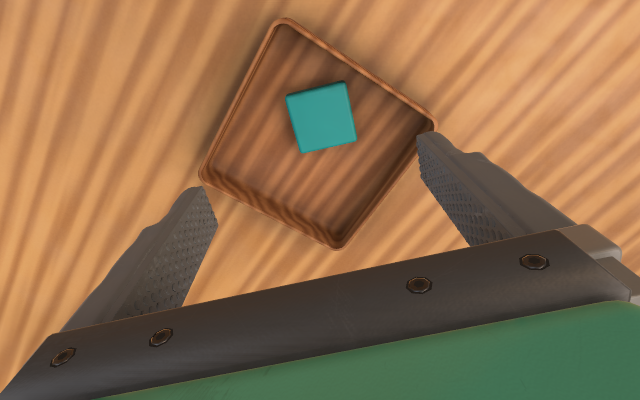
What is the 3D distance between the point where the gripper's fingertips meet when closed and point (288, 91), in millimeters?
129

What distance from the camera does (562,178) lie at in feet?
1.06

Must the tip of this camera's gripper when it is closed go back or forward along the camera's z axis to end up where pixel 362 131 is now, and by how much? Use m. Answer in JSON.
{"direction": "forward", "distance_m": 0.117}

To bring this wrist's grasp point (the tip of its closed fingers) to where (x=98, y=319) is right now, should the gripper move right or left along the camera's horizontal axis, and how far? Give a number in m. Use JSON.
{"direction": "left", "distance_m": 0.057}

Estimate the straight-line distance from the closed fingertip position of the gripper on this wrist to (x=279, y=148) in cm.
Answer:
13.3

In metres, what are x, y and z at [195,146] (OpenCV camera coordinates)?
(-0.106, -0.046, 0.314)

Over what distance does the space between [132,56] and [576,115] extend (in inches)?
13.86

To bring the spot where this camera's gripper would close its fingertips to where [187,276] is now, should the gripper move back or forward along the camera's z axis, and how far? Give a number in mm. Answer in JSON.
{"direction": "back", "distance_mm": 38}

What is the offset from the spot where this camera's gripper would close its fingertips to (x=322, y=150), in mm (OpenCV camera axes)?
(6, -33, 125)

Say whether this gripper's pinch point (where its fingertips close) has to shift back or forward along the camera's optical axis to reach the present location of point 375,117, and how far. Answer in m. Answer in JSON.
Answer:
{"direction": "forward", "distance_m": 0.111}

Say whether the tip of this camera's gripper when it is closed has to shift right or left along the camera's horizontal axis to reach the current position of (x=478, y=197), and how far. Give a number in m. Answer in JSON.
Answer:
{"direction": "right", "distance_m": 0.052}

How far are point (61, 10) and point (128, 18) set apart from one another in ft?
0.16

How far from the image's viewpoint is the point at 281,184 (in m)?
0.33

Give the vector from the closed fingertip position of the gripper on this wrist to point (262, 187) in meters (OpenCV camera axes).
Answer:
(-0.047, -0.002, 0.142)

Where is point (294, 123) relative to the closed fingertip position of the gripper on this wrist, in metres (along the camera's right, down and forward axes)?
(-0.016, -0.051, 0.101)

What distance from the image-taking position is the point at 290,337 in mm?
64

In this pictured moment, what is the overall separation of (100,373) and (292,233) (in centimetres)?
28.7

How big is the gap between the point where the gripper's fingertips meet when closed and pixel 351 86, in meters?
0.13

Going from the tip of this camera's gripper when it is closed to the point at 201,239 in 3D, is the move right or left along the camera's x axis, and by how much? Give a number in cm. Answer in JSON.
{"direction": "left", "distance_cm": 5.1}

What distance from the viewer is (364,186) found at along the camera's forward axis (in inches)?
12.82
